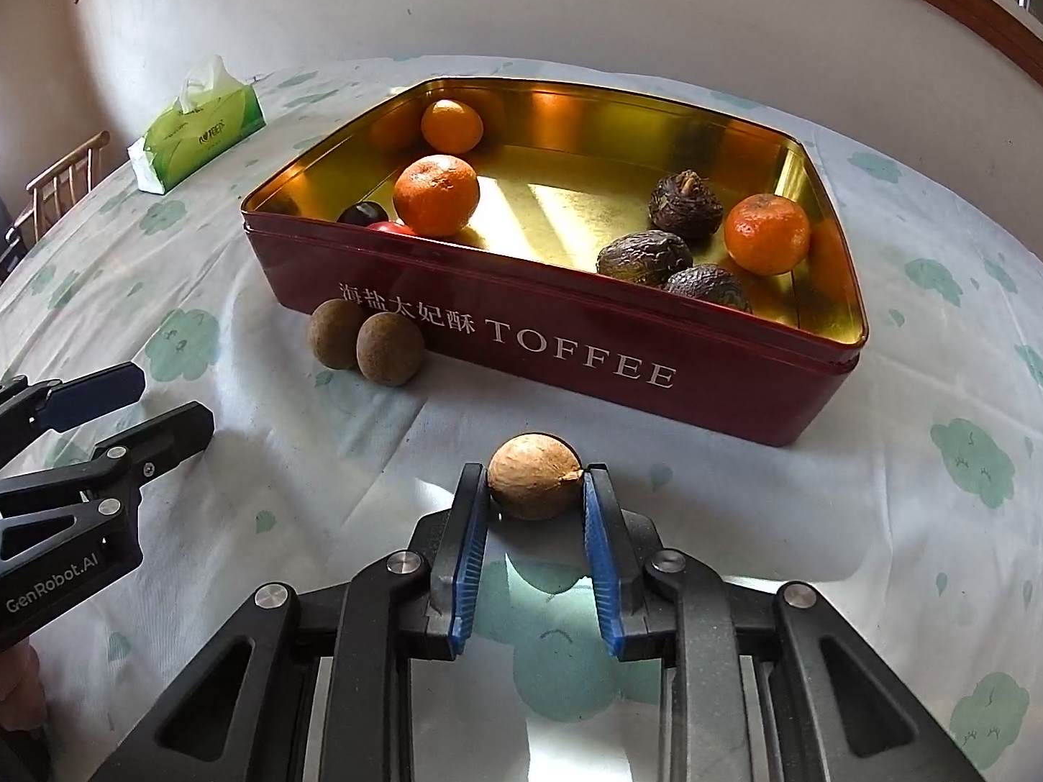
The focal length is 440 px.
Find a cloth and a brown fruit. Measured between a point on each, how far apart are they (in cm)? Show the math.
Cloth: pixel (896, 525), depth ≈ 11.2 cm
Brown fruit: pixel (534, 475), depth ≈ 11.0 cm
Difference across the image ≈ 13.4 cm
Depth difference = 11.2 − 11.0 = 0.2 cm
Straight-line distance = √(difference across the image² + depth difference²) = √(13.4² + 0.2²) = 13.4 cm
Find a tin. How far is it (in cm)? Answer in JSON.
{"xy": [608, 374], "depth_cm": 13.7}
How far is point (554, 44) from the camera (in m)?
0.51
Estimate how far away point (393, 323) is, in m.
0.14
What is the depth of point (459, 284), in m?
0.13
